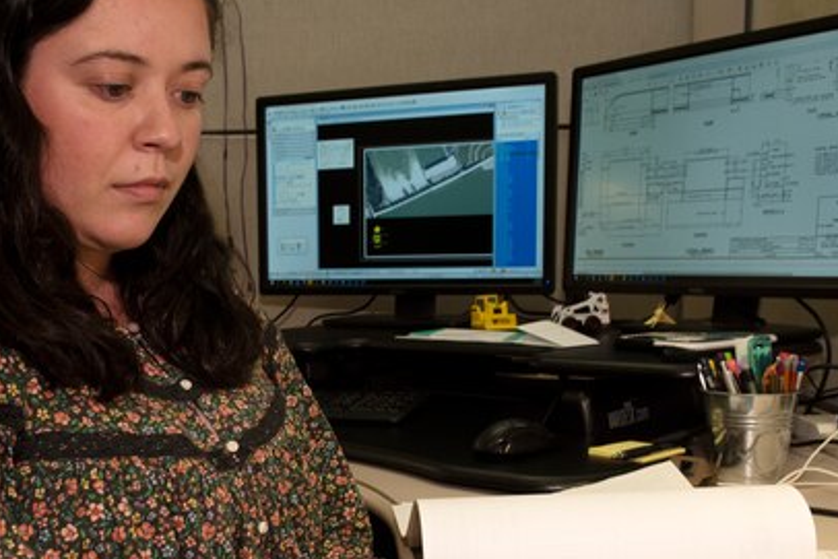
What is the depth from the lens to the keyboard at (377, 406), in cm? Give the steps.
Opposite edges: (318, 396), (424, 398)
Real span parallel to the image plane ~ 13.6 cm
Span in the image = sqrt((424 - 318)**2 + (398 - 396)**2) = 106 px
Focal length ~ 1070 px
Distance from the camera = focal length * real span / span in the image = 1070 * 13.6 / 106 = 137.3 cm
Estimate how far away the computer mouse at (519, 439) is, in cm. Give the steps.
Opposite edges: (475, 438), (556, 438)
Real span parallel to the image plane ~ 8.1 cm
Span in the image = 556 - 475 = 81 px
Distance from the camera = focal length * real span / span in the image = 1070 * 8.1 / 81 = 107.0 cm
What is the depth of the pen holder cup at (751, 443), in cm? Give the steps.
Opposite edges: (751, 393), (751, 485)
Real span parallel to the image plane ~ 8.8 cm
Span in the image = 485 - 393 = 92 px
Distance from the camera = focal length * real span / span in the image = 1070 * 8.8 / 92 = 102.3 cm
